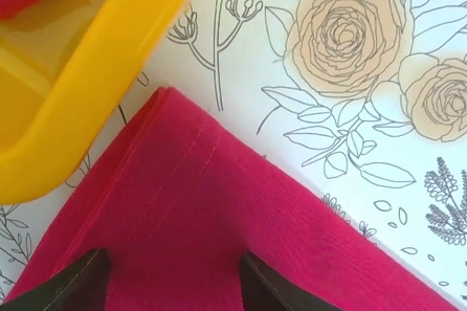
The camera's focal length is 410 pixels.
How far does the pink cloth @ (x=178, y=197) sit to either side of the jaws (inches)? Use a full sentence. -> With respect to the gripper tips, the lateral displacement of the pink cloth @ (x=178, y=197) is 0.1 inches to the right.
The pink cloth @ (x=178, y=197) — depth (inches)? Use a full sentence. -> The distance from the camera to the pink cloth @ (x=178, y=197) is 5.7 inches.
